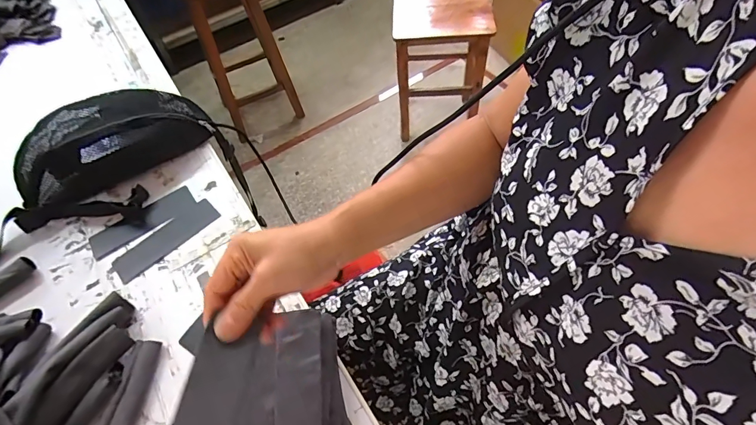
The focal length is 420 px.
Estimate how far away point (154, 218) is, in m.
0.595
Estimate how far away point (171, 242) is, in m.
0.576
